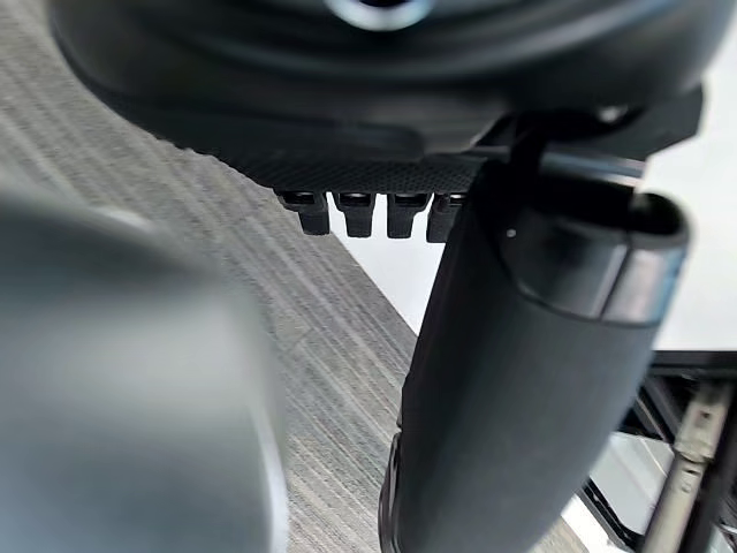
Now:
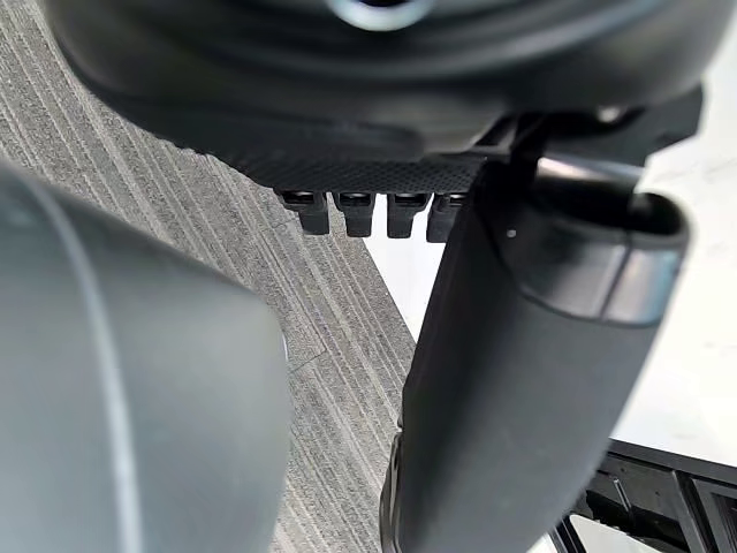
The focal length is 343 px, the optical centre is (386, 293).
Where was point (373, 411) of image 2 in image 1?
[367, 373]
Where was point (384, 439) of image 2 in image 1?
[382, 395]
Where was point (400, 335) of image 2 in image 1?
[377, 301]
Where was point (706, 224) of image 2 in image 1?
hidden
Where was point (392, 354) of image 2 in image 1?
[373, 319]
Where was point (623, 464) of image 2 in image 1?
hidden
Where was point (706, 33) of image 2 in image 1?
on the gripper
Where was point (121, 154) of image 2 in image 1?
[70, 184]
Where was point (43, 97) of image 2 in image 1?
out of view
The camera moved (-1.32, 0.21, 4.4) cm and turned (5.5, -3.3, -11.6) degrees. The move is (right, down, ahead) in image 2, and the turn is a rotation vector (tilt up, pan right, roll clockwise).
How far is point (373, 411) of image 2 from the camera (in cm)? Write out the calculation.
Match in image 1: (367, 373)
Lens distortion: small
Corrected for the turn = (367, 373) rotated by (-5.5, 3.3, 11.6) degrees = (367, 404)
Disparity in y = 404 - 411 = -7 px, too small to triangulate
Estimated depth ≈ 58.0 cm
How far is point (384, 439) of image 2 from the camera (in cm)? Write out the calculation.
Match in image 1: (382, 395)
Lens distortion: small
Corrected for the turn = (382, 395) rotated by (-5.5, 3.3, 11.6) degrees = (377, 431)
Disparity in y = 431 - 439 = -8 px, too small to triangulate
Estimated depth ≈ 58.4 cm
